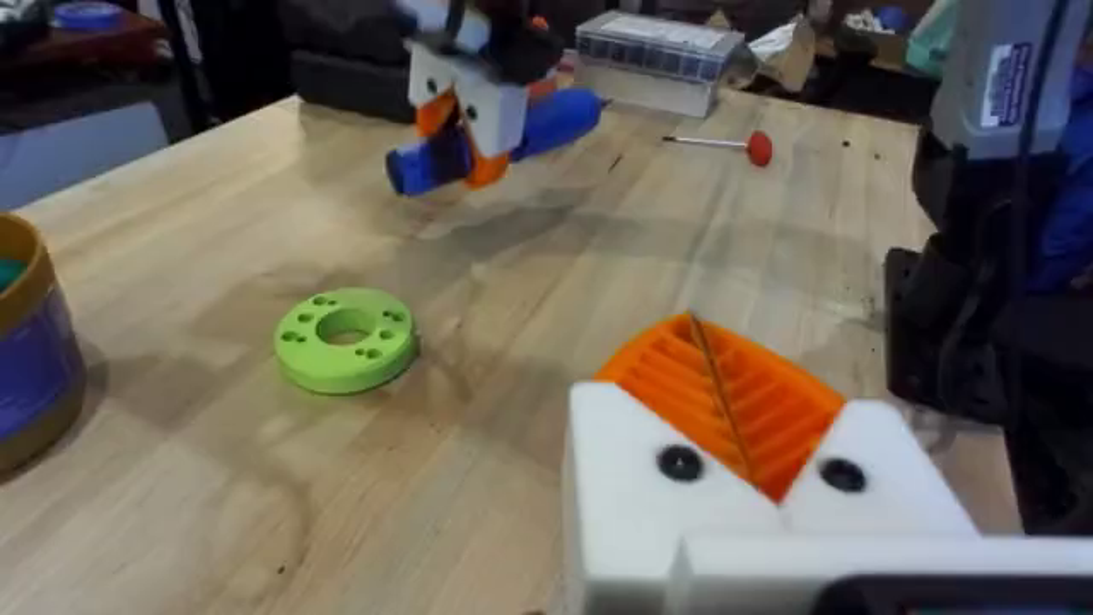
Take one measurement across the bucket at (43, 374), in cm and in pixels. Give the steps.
Real size ≈ 10.8 cm
Edge pixels: (42, 245), (42, 450)
Size in pixels = 450 − 245 = 205 px
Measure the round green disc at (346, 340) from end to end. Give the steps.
Real size ≈ 8.5 cm
Edge pixels: (276, 355), (413, 327)
Size in pixels = √((413 − 276)² + (355 − 327)²) = 140 px
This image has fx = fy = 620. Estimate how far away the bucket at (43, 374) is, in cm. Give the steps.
Depth = focal length × real size / size in pixels = 620 × 10.8 / 205 = 32.7 cm
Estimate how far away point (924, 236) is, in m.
0.600
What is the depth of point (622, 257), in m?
0.533
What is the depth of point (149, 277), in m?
0.467
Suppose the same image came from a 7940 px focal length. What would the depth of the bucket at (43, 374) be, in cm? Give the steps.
Depth = focal length × real size / size in pixels = 7940 × 10.8 / 205 = 418.3 cm
